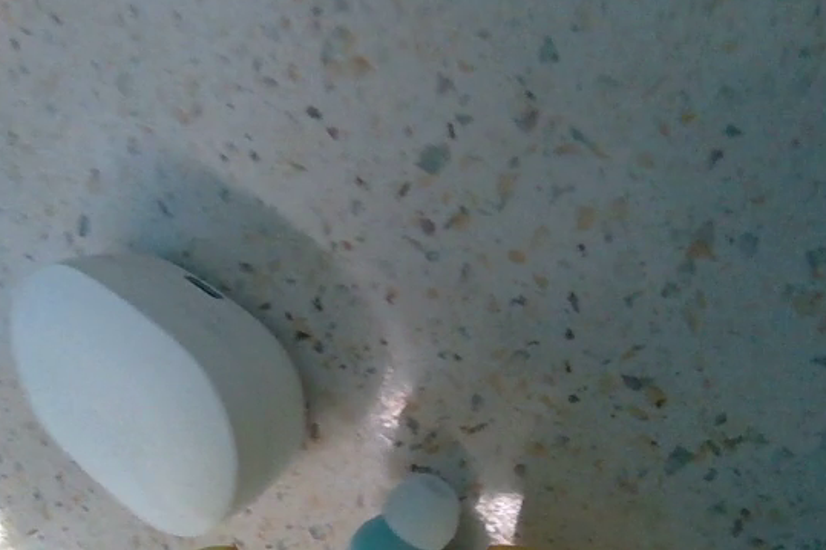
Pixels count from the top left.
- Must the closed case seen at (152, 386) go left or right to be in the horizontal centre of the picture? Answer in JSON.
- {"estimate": "right"}
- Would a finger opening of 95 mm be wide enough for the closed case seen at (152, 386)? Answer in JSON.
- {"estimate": true}
